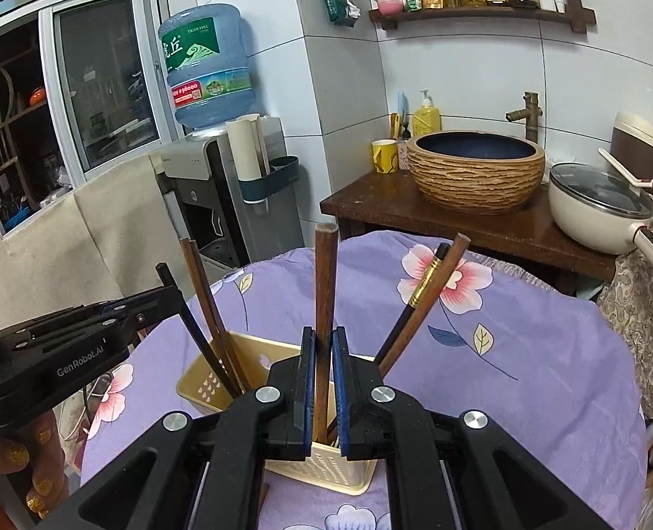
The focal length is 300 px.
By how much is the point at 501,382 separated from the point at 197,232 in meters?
1.037

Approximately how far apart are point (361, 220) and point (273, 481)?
0.661m

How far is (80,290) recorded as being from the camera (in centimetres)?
76.6

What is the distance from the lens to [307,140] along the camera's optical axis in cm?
84.9

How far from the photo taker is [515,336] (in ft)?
1.130

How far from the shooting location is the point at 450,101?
864 millimetres

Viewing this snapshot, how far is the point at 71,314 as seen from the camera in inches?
5.42

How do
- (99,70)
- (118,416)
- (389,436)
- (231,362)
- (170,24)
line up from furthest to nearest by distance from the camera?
(99,70) > (170,24) > (118,416) > (231,362) > (389,436)

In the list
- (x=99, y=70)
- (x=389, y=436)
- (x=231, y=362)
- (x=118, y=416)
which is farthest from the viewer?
(x=99, y=70)

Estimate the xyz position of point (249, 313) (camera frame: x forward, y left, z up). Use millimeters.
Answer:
(484, 127, -81)

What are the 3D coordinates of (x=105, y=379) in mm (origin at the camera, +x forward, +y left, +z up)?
(510, 497, -263)

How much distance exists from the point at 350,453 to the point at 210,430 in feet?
0.129

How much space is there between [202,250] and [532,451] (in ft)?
3.698

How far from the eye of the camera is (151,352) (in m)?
0.434

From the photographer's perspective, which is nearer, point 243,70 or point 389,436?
point 389,436

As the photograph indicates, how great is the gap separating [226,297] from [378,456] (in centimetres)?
50.4

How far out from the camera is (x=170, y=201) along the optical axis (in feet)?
3.207

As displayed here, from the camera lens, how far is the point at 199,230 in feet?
3.388

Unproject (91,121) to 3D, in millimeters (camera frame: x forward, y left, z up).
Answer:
(708, 804, 488)

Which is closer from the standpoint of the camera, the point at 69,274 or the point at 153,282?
the point at 69,274

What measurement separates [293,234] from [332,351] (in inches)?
38.36

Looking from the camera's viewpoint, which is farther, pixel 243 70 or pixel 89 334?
pixel 243 70

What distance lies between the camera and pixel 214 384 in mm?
230
